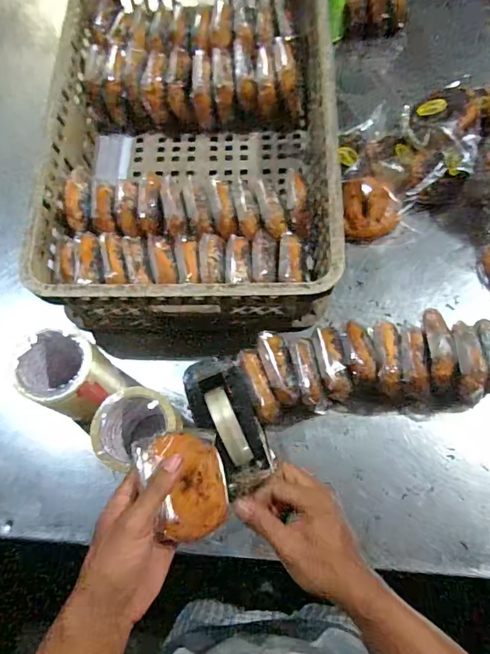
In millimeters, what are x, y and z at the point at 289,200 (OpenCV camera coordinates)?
(65, -181, 663)

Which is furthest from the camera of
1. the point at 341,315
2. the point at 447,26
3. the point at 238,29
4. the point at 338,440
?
the point at 447,26

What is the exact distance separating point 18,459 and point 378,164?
0.701 m

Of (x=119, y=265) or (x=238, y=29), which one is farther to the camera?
(x=238, y=29)

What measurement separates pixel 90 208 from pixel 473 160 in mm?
580

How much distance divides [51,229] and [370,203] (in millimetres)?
481

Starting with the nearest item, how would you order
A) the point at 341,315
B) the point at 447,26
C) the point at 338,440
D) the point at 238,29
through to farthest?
the point at 338,440, the point at 341,315, the point at 238,29, the point at 447,26

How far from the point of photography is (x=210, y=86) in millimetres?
750

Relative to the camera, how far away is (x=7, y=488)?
2.066 ft

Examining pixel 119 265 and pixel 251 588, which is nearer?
pixel 119 265

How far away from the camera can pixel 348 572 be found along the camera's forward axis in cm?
38.8

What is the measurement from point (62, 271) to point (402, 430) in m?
0.523

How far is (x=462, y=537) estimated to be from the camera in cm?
58.4

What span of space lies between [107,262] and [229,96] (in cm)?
35.6

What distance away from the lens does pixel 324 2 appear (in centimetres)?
72.8

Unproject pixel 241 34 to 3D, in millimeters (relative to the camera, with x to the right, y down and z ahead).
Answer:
(-6, -491, 783)

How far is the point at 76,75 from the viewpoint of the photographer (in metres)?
0.745

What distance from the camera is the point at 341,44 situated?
85.9 cm

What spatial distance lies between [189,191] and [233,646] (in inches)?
22.77

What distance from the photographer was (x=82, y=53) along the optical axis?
2.510 feet

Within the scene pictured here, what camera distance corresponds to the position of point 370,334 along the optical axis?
23.95 inches

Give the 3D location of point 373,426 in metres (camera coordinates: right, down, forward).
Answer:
(0.181, 0.140, 0.633)

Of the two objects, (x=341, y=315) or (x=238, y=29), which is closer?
(x=341, y=315)
